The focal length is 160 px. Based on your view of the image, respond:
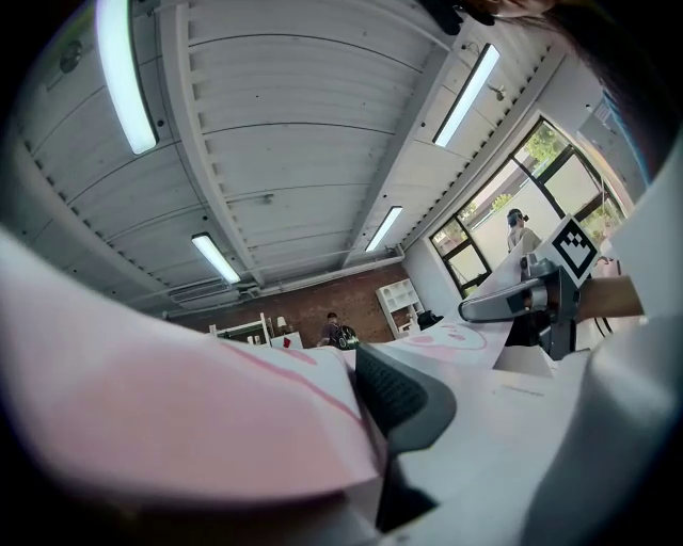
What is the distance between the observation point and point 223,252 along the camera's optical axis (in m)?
2.099

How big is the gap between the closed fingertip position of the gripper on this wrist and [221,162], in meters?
1.773

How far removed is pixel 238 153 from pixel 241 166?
0.146 m

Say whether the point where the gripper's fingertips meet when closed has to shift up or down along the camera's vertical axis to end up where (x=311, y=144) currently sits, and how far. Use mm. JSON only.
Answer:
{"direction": "up", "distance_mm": 1224}

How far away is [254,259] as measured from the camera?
8.441 ft

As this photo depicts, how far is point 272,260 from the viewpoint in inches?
110.85

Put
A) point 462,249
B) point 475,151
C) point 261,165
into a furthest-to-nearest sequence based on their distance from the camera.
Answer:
1. point 462,249
2. point 475,151
3. point 261,165

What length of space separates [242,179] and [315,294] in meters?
2.750

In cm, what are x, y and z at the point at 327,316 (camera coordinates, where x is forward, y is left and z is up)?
(315.0, 32.9, -94.6)

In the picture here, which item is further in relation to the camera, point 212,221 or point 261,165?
point 212,221

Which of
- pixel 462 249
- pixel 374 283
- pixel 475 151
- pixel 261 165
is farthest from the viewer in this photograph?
pixel 374 283

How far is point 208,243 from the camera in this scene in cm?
140.5

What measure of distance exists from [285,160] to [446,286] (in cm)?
384.9

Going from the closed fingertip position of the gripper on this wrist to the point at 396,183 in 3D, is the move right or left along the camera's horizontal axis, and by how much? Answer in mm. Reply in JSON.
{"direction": "right", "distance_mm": 769}

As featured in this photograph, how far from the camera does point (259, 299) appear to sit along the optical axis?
3.255 meters

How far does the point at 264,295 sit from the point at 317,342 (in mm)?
1497

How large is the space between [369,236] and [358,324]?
1.978 meters

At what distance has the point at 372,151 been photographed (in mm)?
1548

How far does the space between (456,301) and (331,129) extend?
3.863 m

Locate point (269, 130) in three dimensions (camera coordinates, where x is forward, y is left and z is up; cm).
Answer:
(102.0, 61.4, 115.4)

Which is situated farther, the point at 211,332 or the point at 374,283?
the point at 374,283

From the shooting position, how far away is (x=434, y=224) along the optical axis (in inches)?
130.11

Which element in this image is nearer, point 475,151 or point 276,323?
point 475,151

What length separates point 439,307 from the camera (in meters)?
3.618

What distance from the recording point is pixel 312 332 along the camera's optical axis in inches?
127.45

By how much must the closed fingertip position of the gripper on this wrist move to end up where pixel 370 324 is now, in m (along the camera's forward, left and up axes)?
(3.495, -0.628, -1.242)

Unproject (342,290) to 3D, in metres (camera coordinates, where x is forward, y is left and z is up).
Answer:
(3.814, 0.035, -0.511)
